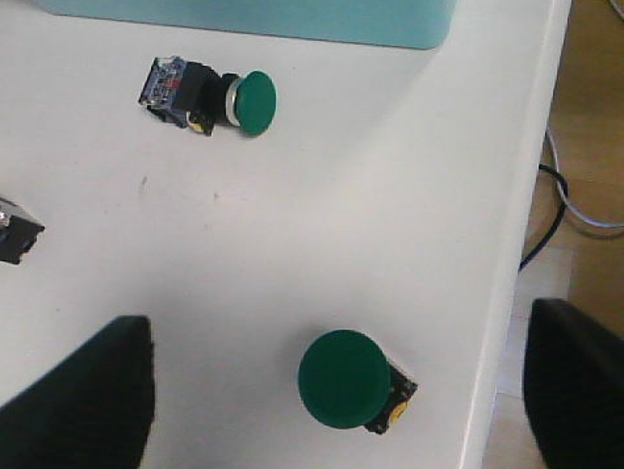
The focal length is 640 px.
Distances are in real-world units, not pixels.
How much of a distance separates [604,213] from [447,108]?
2.556ft

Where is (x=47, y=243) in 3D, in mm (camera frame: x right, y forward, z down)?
(-166, 423, 5)

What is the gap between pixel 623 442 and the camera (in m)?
0.079

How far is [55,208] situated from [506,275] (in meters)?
0.286

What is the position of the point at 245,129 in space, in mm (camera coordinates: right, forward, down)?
(-39, 372, -61)

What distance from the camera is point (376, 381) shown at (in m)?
0.260

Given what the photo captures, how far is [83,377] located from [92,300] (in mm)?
329

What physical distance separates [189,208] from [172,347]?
82 mm

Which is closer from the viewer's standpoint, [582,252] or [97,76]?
[97,76]

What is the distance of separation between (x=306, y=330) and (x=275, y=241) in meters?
0.055

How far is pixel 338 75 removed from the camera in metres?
0.385

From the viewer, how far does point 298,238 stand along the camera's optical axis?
1.207 ft

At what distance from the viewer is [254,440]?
348 mm

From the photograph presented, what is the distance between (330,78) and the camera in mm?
387

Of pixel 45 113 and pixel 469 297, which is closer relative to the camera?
pixel 469 297

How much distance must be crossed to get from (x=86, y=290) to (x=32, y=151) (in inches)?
4.43

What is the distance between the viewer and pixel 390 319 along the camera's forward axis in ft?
1.113

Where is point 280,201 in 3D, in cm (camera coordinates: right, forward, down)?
(-1.8, 37.7, -1.9)

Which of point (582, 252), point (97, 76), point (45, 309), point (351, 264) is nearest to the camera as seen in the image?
point (351, 264)

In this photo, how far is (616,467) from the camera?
0.081 metres

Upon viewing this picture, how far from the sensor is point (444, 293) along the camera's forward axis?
0.333 metres

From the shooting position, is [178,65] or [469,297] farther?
[178,65]

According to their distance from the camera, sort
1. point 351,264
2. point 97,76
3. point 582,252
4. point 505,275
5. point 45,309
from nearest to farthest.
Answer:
point 505,275 → point 351,264 → point 45,309 → point 97,76 → point 582,252
